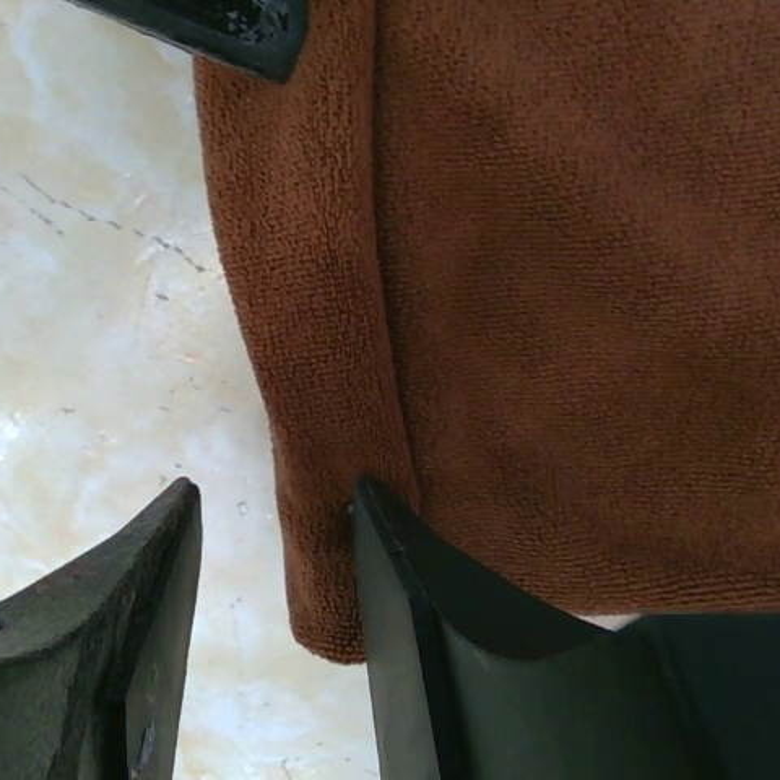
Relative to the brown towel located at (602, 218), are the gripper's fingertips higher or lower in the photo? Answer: lower
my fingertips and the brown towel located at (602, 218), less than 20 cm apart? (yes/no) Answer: yes
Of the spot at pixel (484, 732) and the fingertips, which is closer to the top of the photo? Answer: the fingertips
